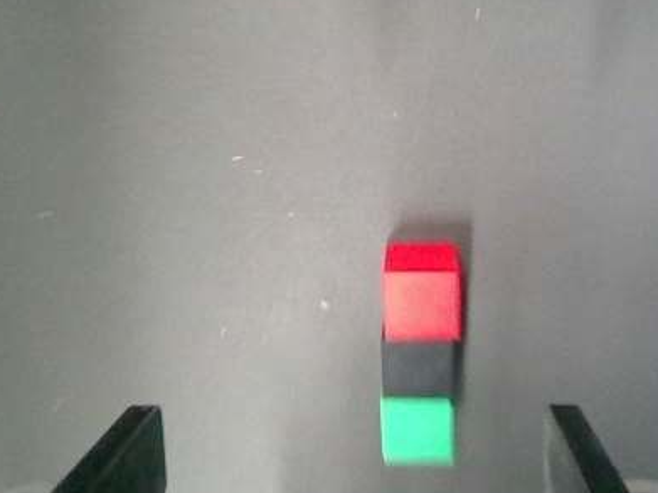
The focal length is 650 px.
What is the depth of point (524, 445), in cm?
35.4
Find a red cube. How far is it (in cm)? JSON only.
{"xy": [423, 280], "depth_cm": 28.5}
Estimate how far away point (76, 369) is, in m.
0.35
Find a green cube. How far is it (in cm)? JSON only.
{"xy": [416, 423], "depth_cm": 30.7}
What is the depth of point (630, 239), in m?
0.32
